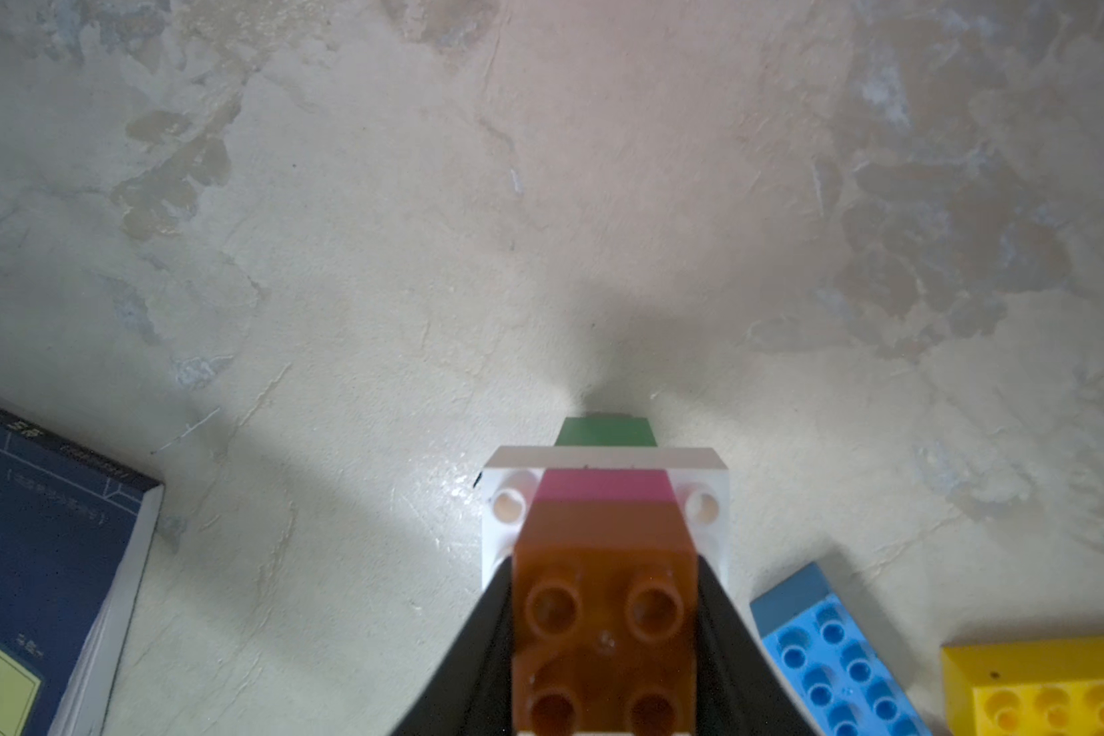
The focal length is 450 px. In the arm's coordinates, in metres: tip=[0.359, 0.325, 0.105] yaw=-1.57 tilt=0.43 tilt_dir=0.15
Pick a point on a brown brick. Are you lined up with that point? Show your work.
Brown brick: pixel (603, 621)
Going straight down, the gripper lands at: (608, 588)
Offset right in the image ≈ 0.000 m
Offset up in the image ≈ 0.001 m
Image right, in the arm's axes = (cos(yaw), sin(yaw)) = (cos(-1.57), sin(-1.57)) = (0.001, -1.000)
Image up, in the arm's axes = (-sin(yaw), cos(yaw)) = (1.000, 0.001)
Move = offset right × image right + offset up × image up = 0.000 × (0.001, -1.000) + 0.001 × (1.000, 0.001) = (0.001, 0.000) m
Goal = tip + move = (0.359, 0.325) + (0.001, 0.000) = (0.360, 0.325) m
Distance to move = √(0.001² + 0.000²) = 0.001 m
Lined up (within 0.02 m)? 0.001 < 0.02, so yes
